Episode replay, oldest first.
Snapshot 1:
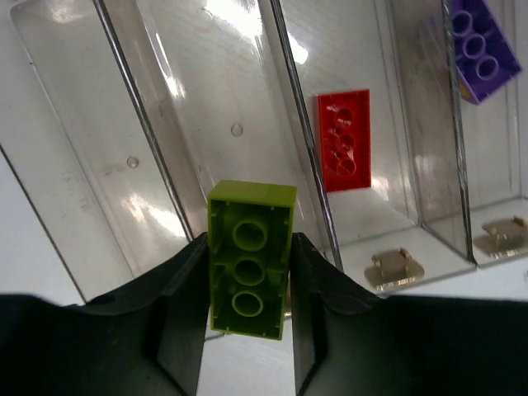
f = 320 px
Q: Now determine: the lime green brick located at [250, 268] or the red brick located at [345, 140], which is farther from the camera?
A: the red brick
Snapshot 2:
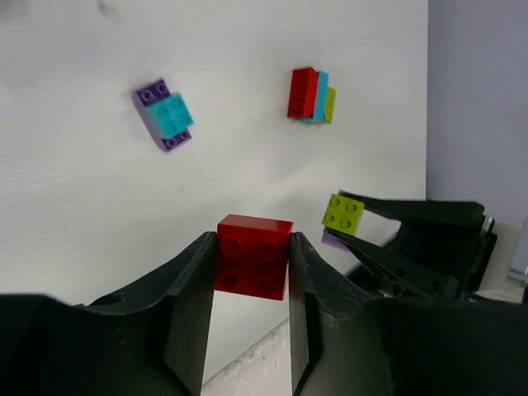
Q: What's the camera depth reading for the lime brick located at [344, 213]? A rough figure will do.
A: 30 cm
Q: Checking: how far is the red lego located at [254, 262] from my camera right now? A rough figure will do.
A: 14 cm
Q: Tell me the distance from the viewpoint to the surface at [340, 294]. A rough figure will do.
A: 8 cm
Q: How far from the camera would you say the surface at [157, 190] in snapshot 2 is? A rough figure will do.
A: 33 cm
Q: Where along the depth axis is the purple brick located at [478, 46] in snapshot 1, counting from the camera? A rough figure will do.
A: 19 cm
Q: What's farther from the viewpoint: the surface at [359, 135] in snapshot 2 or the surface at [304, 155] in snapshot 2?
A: the surface at [359, 135] in snapshot 2
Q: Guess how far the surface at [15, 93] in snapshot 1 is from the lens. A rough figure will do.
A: 21 cm
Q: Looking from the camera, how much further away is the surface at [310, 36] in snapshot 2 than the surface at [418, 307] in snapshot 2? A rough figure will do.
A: 40 cm
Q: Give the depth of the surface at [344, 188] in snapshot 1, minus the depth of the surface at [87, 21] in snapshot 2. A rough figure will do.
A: -5 cm
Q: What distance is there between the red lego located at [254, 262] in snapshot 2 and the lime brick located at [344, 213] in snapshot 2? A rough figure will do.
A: 18 cm
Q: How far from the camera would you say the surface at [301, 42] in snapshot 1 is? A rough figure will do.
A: 21 cm
